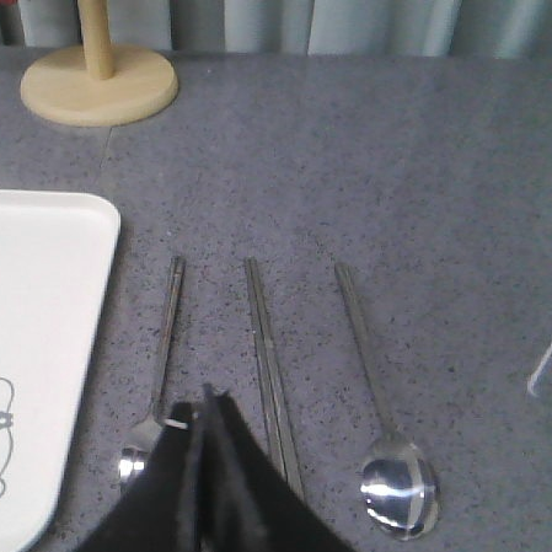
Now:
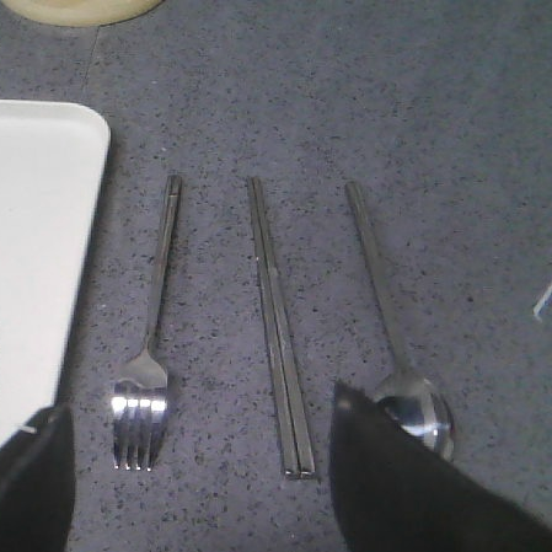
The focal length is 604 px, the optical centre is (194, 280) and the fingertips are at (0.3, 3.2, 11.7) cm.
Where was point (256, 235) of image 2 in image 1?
[253, 310]
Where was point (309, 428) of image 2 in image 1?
[304, 489]
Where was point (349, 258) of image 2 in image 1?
[339, 332]
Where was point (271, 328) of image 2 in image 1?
[267, 395]
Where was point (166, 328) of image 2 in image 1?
[170, 395]
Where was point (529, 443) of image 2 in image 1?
[510, 503]
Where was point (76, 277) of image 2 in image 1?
[88, 349]
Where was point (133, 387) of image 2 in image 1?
[139, 451]
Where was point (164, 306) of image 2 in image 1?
[168, 374]
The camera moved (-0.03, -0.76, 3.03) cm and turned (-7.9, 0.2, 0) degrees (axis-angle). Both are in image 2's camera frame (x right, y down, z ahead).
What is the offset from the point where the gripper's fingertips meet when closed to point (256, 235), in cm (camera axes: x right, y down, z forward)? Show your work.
Match in image 1: (253, 310)
Lens distortion: small
With the camera's turn undone = (253, 310) rotated by (7.9, -0.2, 0) degrees = (251, 227)
Shift in y = 227 − 235 = -8 px, too small to triangulate
Estimated depth ≈ 34.9 cm
Right of the camera = (x − centre x) × depth / focal length = (256 − 194) × 34.9 / 604 = 3.6 cm
Down from the camera = (y − centre y) × depth / focal length = (235 − 280) × 34.9 / 604 = -2.6 cm
From the fingertips = (right, down, depth) − fingertips = (3.6, -2.6, 34.9) − (0.3, 3.2, 11.7) = (3.3, -5.8, 23.2) cm
Between the fingers? no
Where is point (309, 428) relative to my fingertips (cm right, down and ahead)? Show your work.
Match in image 1: (304, 489)
Lens distortion: small
With the camera's turn undone = (304, 489) rotated by (7.9, -0.2, 0) degrees = (298, 399)
Shift in y = 399 − 428 = -29 px
Pixels from centre = 399 − 280 = 119 px
Depth = (focal length × move down − pixels from centre × move ahead) / shift = (604 × (-0.76) − 119 × 3.03) / (-29) = (-459.04 − 360.57) / (-29) = -819.61 / (-29) = 28.3 cm
Right of the camera = (x − centre x) × depth / focal length = (309 − 194) × 28.3 / 604 = 5.4 cm
Down from the camera = (y − centre y) × depth / focal length = (428 − 280) × 28.3 / 604 = 6.9 cm
From the fingertips = (right, down, depth) − fingertips = (5.4, 6.9, 28.3) − (0.3, 3.2, 11.7) = (5.1, 3.7, 16.6) cm
Between the fingers? no
